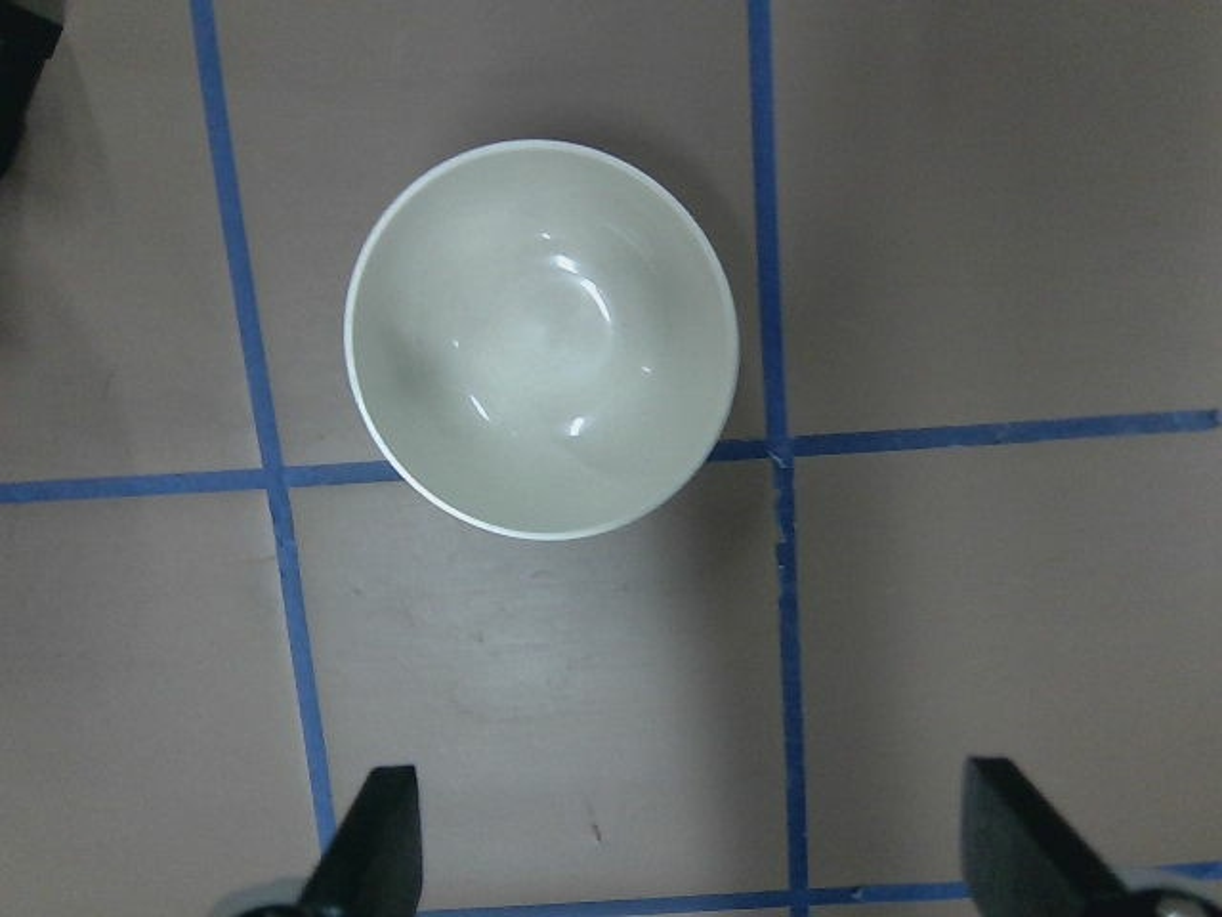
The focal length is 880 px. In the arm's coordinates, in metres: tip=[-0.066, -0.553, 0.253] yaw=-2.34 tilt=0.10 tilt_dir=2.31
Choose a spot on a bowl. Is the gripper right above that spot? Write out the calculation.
Bowl: at (541, 329)
Going straight down, the gripper lands at: (649, 502)
Error right in the picture ≈ -0.048 m
Error up in the picture ≈ 0.068 m
Picture right, in the arm's axes = (cos(yaw), sin(yaw)) = (cos(-2.34), sin(-2.34)) = (-0.696, -0.718)
Picture up, in the arm's axes = (-sin(yaw), cos(yaw)) = (0.718, -0.696)
Move = error right × picture right + error up × picture up = -0.048 × (-0.696, -0.718) + 0.068 × (0.718, -0.696) = (0.082, -0.013) m
New position = tip + move = (-0.066, -0.553) + (0.082, -0.013) = (0.016, -0.566) m
Distance to move = √(0.082² + (-0.013)²) = 0.083 m
Lined up (within 0.02 m)? 0.083 ≥ 0.02, so no
